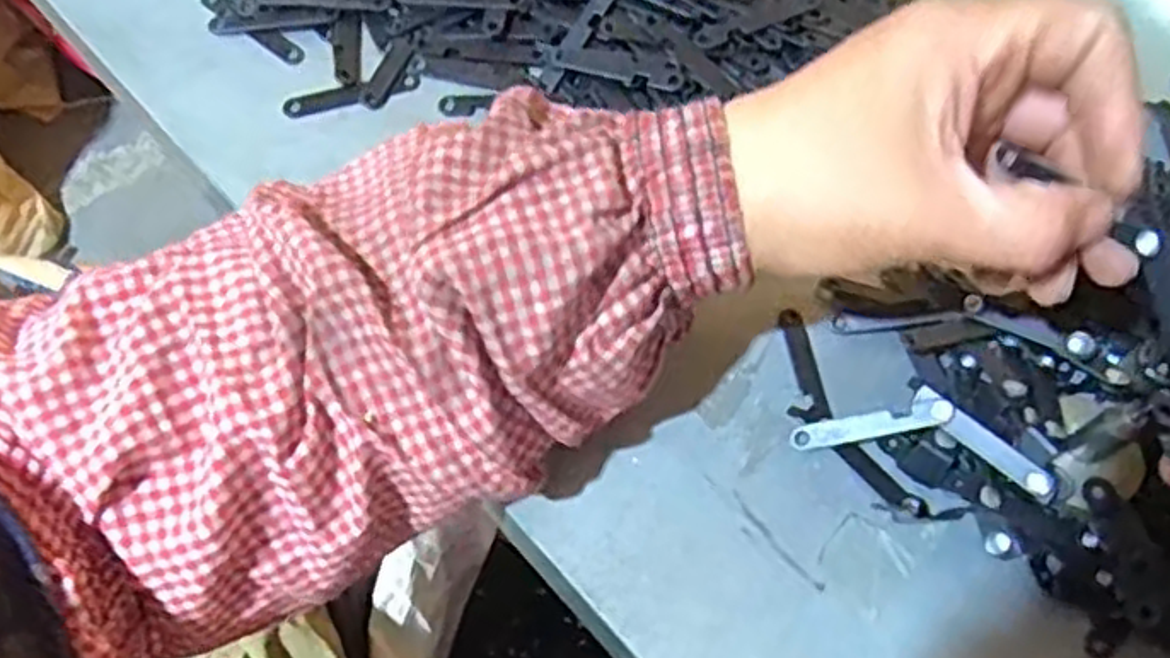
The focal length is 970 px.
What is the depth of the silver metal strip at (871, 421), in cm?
32.3
